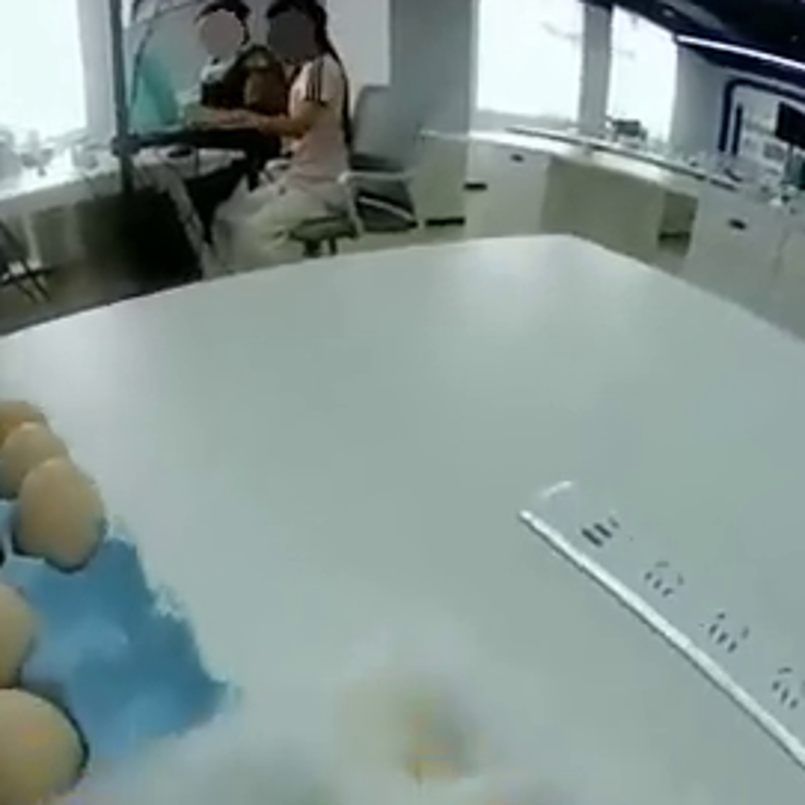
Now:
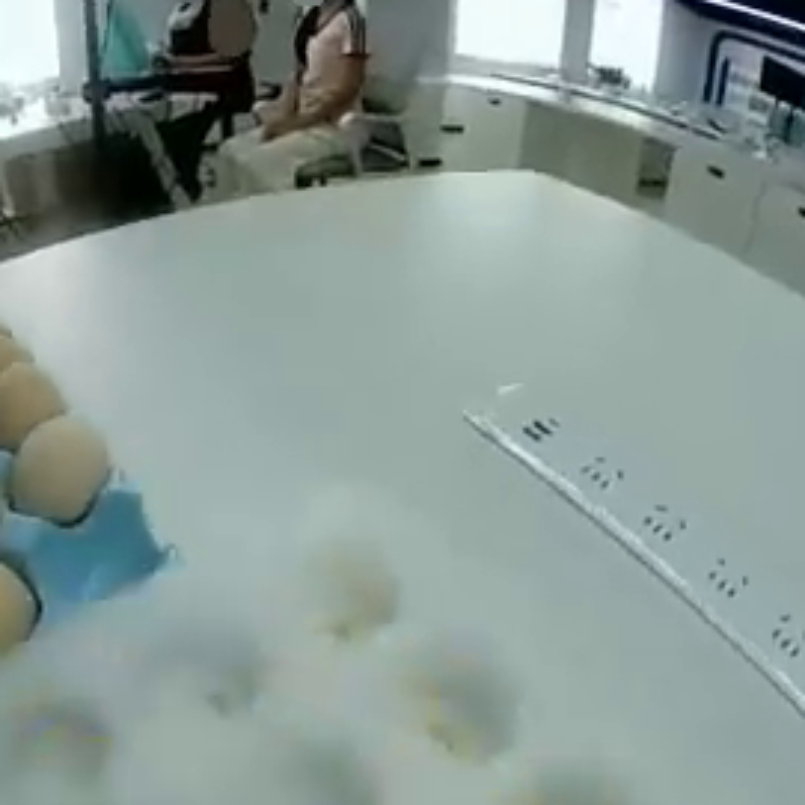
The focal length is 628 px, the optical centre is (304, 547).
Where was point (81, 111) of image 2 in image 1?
[109, 164]
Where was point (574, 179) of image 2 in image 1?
[600, 240]
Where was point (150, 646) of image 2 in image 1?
[208, 797]
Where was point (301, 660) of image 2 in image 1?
out of view
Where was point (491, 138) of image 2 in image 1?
[514, 195]
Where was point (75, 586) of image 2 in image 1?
[123, 725]
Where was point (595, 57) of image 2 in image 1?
[612, 110]
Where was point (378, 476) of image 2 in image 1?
[436, 589]
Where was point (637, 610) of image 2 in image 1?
[700, 729]
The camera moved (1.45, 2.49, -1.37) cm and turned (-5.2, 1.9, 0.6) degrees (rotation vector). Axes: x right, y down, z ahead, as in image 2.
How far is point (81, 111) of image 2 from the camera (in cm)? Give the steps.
In image 1: (109, 164)
Lens distortion: too large to triangulate
Depth by eye ≈ 150.9 cm
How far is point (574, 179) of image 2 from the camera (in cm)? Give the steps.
In image 1: (600, 240)
Lens distortion: too large to triangulate
Depth by eye ≈ 259.0 cm
